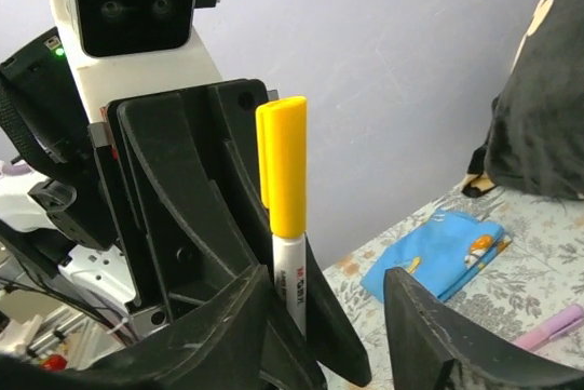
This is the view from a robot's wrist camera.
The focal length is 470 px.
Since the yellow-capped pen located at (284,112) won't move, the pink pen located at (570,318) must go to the left in the image to meet it.
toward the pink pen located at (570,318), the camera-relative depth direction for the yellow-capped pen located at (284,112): farther
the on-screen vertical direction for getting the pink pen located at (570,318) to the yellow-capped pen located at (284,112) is up
